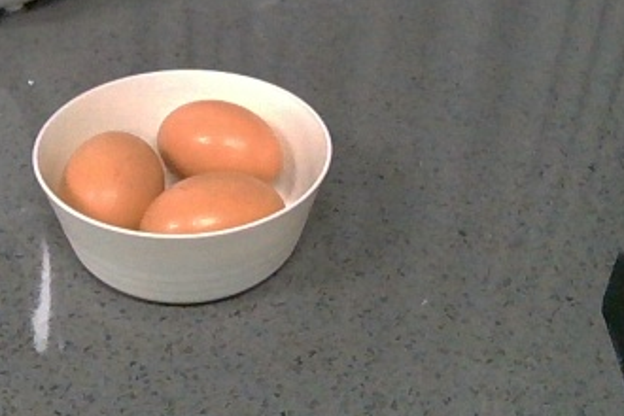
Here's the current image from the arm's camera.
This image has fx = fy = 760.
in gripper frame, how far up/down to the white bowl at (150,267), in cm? The gripper's vertical error to the white bowl at (150,267), expressed in its own frame, is 11.4 cm down.
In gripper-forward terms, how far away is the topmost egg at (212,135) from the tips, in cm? Approximately 20.1 cm.
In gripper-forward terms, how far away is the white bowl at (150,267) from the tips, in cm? Approximately 12.8 cm.
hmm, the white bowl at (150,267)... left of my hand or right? The white bowl at (150,267)? left.
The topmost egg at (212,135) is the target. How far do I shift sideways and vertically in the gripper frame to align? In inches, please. It's 0.5 in left and 4.1 in down in the gripper's frame.
